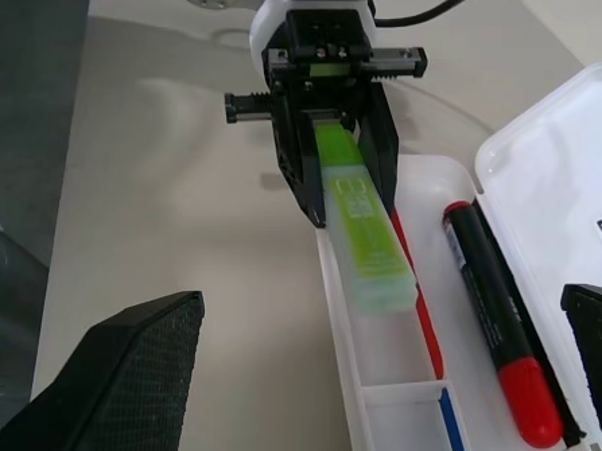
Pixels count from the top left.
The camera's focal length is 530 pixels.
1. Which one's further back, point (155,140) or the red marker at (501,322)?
point (155,140)
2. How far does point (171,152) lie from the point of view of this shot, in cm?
31.2 cm
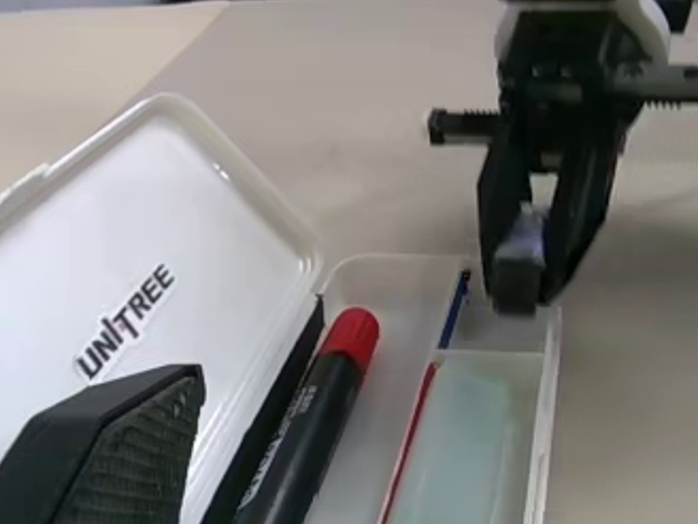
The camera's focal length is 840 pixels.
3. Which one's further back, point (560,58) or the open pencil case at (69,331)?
point (560,58)
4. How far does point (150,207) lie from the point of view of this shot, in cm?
27.5 cm
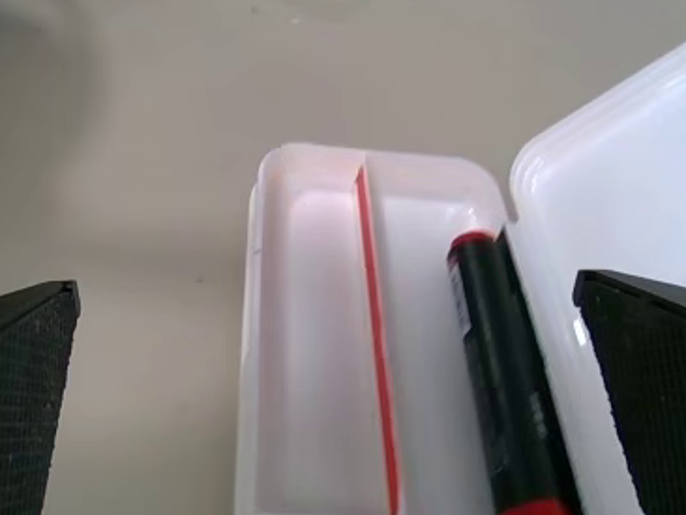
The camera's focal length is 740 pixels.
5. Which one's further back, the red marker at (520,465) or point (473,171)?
point (473,171)
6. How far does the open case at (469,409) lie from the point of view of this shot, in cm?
22.8 cm
